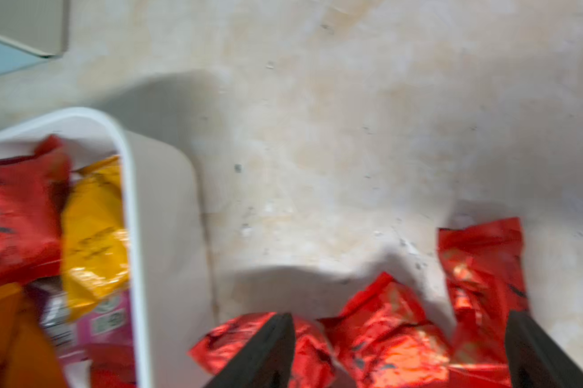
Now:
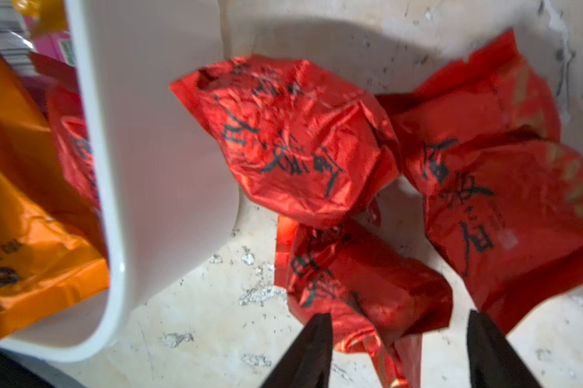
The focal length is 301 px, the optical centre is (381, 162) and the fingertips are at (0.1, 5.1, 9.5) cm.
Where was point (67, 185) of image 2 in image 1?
out of view
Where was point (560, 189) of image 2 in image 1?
[430, 356]
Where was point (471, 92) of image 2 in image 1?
[369, 309]
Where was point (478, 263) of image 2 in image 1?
out of view
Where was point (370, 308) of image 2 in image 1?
out of view
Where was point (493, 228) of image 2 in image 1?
out of view
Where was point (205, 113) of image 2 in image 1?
[210, 364]
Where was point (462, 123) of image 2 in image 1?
[367, 330]
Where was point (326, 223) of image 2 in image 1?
out of view
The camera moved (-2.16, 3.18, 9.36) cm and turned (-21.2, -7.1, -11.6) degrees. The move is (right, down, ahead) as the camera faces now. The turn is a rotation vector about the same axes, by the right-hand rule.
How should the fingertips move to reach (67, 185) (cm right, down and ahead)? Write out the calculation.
In image 1: out of view, so can't triangulate
Depth by eye ≈ 12.6 cm
Right of the camera = (x - centre x) · depth / focal length = (67 - 381) · 12.6 / 301 = -13.1 cm
Down from the camera = (y - centre y) · depth / focal length = (185 - 162) · 12.6 / 301 = 1.0 cm
Offset = (right, down, depth) - fingertips = (-13.1, 1.0, 12.6) - (0.1, 5.1, 9.5) = (-13.2, -4.1, 3.1) cm
Would the fingertips close on that exact spot? no
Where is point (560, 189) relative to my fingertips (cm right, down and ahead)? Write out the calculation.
In image 1: (430, 356)
Lens distortion: small
Without the rotation = (430, 356) rotated by (21.2, 7.1, 11.6) degrees = (434, 235)
Shift in x = 434 - 560 = -126 px
Pixels from centre = 434 - 381 = 53 px
Depth = (focal length · move right - pixels from centre · move ahead) / shift = (301 · (-2.16) - 53 · 9.36) / (-126) = (-650.16 - 496.08) / (-126) = -1146.24 / (-126) = 9.1 cm
Right of the camera = (x - centre x) · depth / focal length = (560 - 381) · 9.1 / 301 = 5.4 cm
Down from the camera = (y - centre y) · depth / focal length = (189 - 162) · 9.1 / 301 = 0.8 cm
Offset = (right, down, depth) - fingertips = (5.4, 0.8, 9.1) - (0.1, 5.1, 9.5) = (5.3, -4.3, -0.4) cm
Would the fingertips close on that exact spot? no
